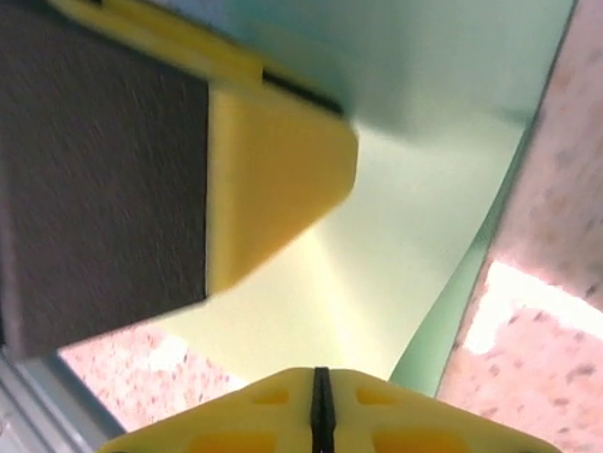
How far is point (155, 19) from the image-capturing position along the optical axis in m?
0.124

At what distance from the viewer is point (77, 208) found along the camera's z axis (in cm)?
8.5

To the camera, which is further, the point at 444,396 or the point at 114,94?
the point at 444,396

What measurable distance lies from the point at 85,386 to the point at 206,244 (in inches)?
9.53

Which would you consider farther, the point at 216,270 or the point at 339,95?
the point at 339,95

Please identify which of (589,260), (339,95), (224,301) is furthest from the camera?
(224,301)

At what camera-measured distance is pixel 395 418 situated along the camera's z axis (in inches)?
2.84

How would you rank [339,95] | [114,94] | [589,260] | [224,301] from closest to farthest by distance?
[114,94], [589,260], [339,95], [224,301]

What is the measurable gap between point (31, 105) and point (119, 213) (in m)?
0.020

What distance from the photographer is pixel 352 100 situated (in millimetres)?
134

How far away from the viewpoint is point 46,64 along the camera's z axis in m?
0.076

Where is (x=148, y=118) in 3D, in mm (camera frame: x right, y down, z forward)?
(-23, -16, 81)

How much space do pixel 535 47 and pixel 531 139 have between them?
0.69 inches

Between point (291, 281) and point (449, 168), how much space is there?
6.3cm

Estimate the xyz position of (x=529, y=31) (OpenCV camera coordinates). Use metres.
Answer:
(0.043, -0.037, 0.102)

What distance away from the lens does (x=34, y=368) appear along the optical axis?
13.47 inches

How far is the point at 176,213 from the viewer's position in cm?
8.8

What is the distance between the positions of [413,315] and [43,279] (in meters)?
0.084

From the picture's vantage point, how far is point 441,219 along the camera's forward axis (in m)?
0.125

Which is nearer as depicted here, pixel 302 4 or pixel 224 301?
pixel 302 4

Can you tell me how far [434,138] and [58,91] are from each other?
0.077m

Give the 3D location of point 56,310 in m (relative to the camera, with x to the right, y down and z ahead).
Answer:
(-0.040, 0.013, 0.091)

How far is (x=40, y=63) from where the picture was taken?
76 millimetres
